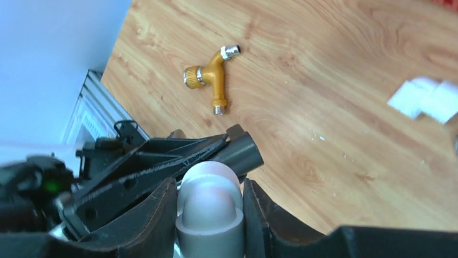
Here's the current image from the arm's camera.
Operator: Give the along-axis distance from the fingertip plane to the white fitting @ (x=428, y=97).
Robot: Approximately 14 cm
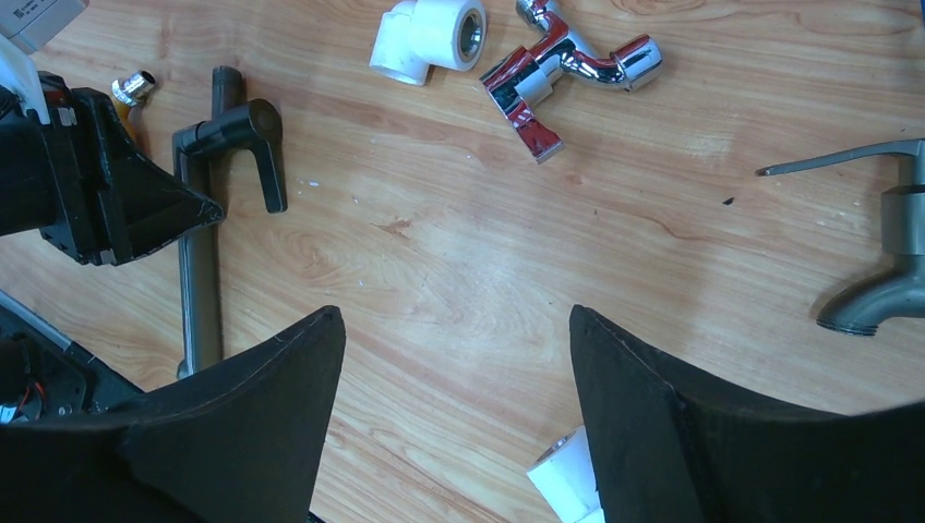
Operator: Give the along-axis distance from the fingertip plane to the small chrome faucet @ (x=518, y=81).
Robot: Approximately 14 cm
